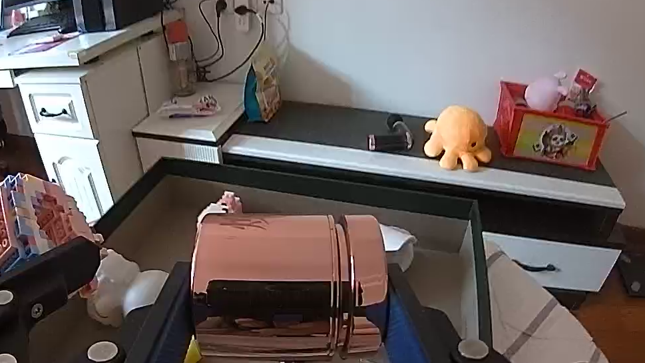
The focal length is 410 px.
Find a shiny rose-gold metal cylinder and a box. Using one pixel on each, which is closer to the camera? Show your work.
Shiny rose-gold metal cylinder: at (278, 286), depth ~ 9.9 cm
Box: at (559, 138), depth ~ 99.9 cm
Depths: 9.9 < 99.9
Closer: shiny rose-gold metal cylinder
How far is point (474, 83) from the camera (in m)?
1.213
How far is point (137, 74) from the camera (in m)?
1.197
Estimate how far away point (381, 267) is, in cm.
10.2
